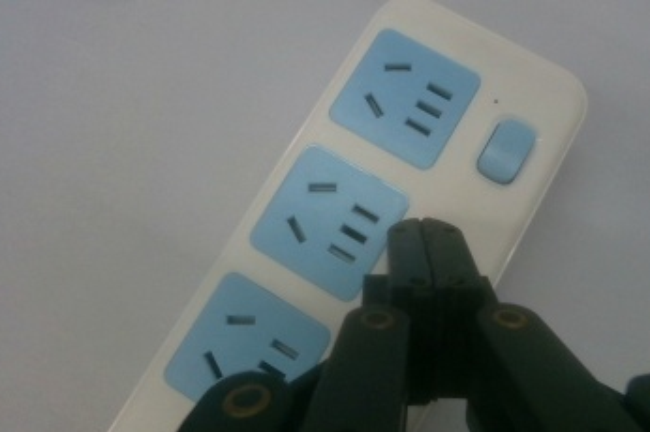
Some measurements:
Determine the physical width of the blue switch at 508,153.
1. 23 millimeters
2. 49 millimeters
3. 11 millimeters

3

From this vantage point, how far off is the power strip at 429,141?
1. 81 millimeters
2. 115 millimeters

2

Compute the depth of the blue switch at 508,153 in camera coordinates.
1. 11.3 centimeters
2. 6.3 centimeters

1

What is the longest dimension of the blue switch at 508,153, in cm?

1.9 centimeters.

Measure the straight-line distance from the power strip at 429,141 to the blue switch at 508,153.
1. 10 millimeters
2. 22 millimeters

2

